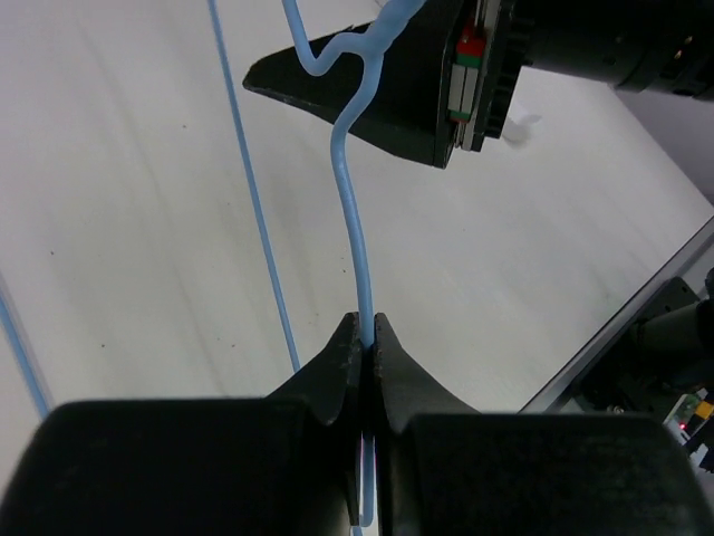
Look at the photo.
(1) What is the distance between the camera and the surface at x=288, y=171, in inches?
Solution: 13.4 inches from the camera.
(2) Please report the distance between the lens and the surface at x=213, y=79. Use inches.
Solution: Roughly 13.9 inches.
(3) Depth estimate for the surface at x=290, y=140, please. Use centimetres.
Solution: I'd estimate 35.3 centimetres.
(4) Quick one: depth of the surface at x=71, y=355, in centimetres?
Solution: The camera is 24.2 centimetres from the surface at x=71, y=355.
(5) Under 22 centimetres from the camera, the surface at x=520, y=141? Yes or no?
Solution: No
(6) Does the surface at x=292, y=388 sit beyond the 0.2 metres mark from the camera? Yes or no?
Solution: No
